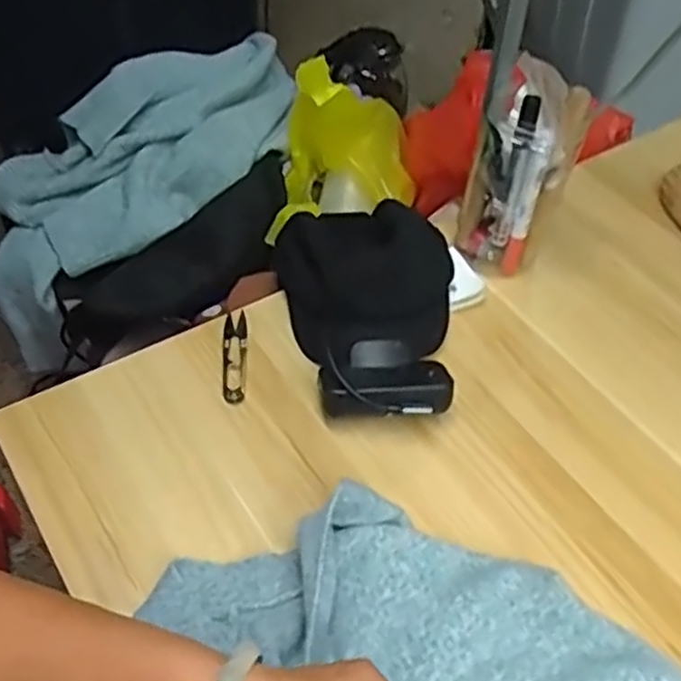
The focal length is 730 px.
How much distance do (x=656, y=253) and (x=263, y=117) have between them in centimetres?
46.3

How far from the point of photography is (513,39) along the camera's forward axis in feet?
2.08

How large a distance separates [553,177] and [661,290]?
17.2 centimetres

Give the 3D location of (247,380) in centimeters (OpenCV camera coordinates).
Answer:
(-7.8, 3.4, 60.1)

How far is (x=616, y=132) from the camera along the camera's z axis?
963 millimetres

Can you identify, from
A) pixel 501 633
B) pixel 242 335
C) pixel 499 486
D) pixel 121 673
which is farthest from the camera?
pixel 242 335

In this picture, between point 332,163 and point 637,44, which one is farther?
point 637,44

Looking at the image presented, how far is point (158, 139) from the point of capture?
85.9 centimetres

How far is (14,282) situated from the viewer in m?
0.90

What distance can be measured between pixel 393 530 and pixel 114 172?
0.59m

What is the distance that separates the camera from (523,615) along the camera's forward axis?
45.3 centimetres

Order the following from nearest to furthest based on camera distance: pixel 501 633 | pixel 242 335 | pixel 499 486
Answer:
pixel 501 633 < pixel 499 486 < pixel 242 335

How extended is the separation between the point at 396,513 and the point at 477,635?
0.312ft

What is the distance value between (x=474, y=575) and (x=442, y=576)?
0.02 meters

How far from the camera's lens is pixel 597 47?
1.62 metres

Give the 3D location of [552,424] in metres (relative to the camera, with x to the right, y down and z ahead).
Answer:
(0.187, 0.075, 0.655)

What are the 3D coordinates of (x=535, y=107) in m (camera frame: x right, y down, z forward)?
(0.155, -0.185, 0.613)

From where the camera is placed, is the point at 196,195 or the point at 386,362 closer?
the point at 386,362

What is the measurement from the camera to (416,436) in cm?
57.8

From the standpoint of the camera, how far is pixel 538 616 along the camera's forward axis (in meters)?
0.45

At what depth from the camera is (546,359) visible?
679 millimetres

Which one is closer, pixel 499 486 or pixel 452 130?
pixel 499 486

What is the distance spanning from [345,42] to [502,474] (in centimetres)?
74.0
